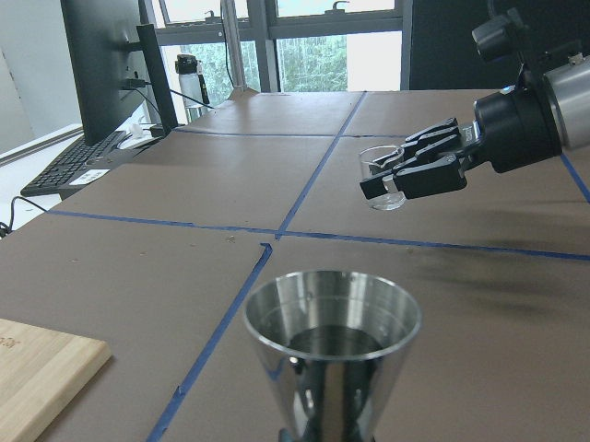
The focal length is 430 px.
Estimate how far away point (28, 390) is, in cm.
34.6
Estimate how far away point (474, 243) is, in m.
0.51
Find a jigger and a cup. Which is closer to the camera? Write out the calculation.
Jigger: pixel (333, 331), depth ≈ 20.2 cm
Cup: pixel (378, 158), depth ≈ 47.7 cm
Depths: 20.2 < 47.7
Answer: jigger
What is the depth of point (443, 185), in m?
0.40
